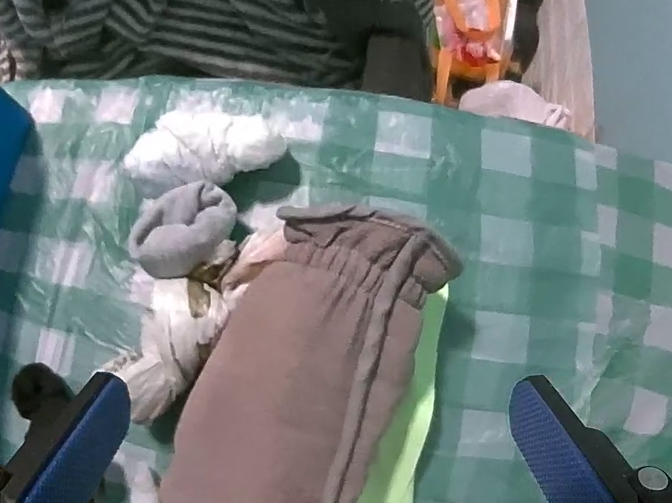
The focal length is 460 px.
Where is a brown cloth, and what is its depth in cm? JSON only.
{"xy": [291, 405], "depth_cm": 19.4}
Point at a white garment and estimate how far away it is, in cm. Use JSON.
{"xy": [191, 144], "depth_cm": 24.4}
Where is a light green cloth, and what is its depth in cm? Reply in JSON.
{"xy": [385, 498], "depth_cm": 22.2}
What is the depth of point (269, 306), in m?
0.208
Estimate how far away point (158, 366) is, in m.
0.224
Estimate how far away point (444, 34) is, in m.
0.749
